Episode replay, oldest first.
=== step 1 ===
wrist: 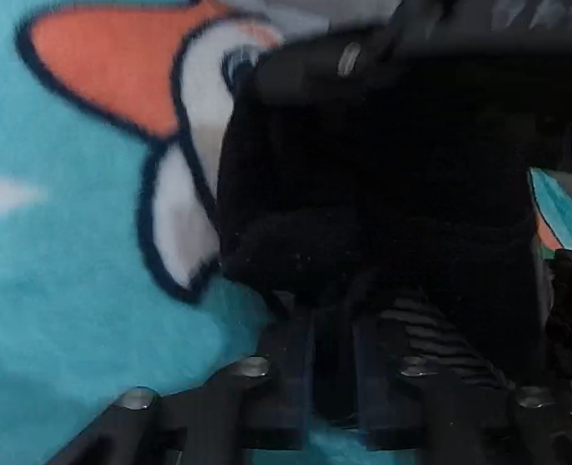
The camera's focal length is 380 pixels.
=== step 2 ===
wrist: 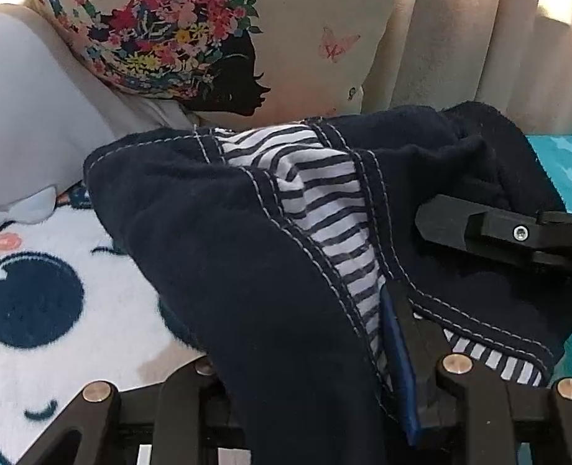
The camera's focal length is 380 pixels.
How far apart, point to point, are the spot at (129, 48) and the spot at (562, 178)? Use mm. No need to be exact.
Approx. 507 mm.
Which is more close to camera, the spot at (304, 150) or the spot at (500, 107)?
The spot at (304, 150).
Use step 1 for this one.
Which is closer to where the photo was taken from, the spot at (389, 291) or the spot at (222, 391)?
The spot at (222, 391).
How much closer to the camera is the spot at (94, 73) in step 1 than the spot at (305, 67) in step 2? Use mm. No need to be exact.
171 mm.
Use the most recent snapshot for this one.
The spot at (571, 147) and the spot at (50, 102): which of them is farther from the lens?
The spot at (571, 147).
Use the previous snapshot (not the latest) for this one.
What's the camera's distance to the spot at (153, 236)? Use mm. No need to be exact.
Approx. 127 mm.
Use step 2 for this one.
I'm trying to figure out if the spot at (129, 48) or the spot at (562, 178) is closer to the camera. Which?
The spot at (129, 48).
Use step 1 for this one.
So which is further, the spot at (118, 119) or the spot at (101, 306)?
The spot at (118, 119).
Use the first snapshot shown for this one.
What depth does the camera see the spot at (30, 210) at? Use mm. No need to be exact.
Approx. 105 mm.
